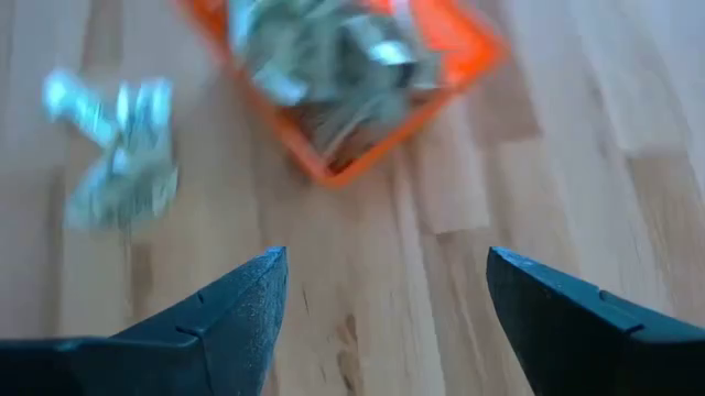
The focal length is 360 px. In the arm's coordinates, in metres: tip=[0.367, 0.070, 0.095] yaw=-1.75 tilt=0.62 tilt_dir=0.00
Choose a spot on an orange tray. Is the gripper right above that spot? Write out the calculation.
Orange tray: pixel (456, 34)
Going straight down, the gripper lands at: (399, 275)
Error right in the picture ≈ 0.033 m
Error up in the picture ≈ 0.117 m
Picture right, in the arm's axes = (cos(yaw), sin(yaw)) = (cos(-1.75), sin(-1.75)) = (-0.178, -0.984)
Picture up, in the arm's axes = (-sin(yaw), cos(yaw)) = (0.984, -0.178)
Move = error right * picture right + error up * picture up = 0.033 * (-0.178, -0.984) + 0.117 * (0.984, -0.178) = (0.109, -0.053) m
Target = tip + move = (0.367, 0.070) + (0.109, -0.053) = (0.476, 0.017) m
Distance to move = sqrt(0.109^2 + (-0.053)^2) = 0.121 m
Lined up (within 0.02 m)? 0.121 >= 0.02, so no
